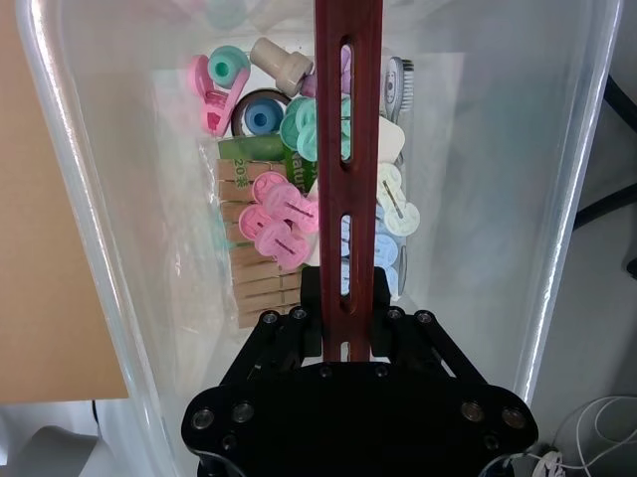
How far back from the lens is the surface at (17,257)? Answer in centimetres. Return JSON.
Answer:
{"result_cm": 43.6}
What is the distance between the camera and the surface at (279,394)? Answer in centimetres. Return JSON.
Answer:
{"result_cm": 11.6}
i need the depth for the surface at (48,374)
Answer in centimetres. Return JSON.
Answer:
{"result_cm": 48.9}
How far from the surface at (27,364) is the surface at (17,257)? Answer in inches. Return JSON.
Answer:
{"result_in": 5.6}
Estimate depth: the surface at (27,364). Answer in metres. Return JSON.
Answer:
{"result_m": 0.481}
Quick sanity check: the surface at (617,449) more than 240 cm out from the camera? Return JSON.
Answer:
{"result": false}
